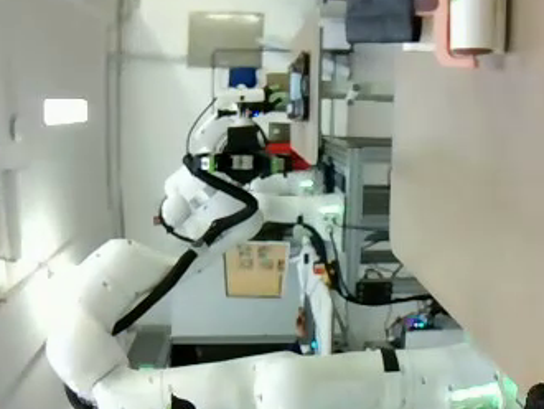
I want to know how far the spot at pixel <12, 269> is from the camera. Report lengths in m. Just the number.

3.369

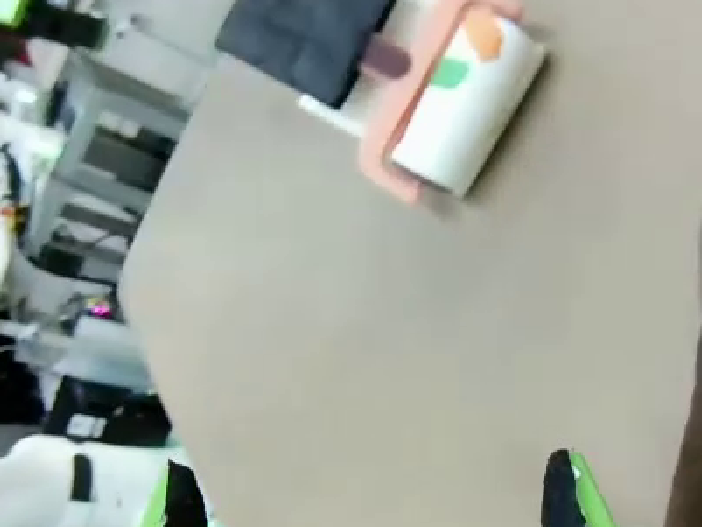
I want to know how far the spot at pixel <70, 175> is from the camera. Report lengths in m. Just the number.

1.842

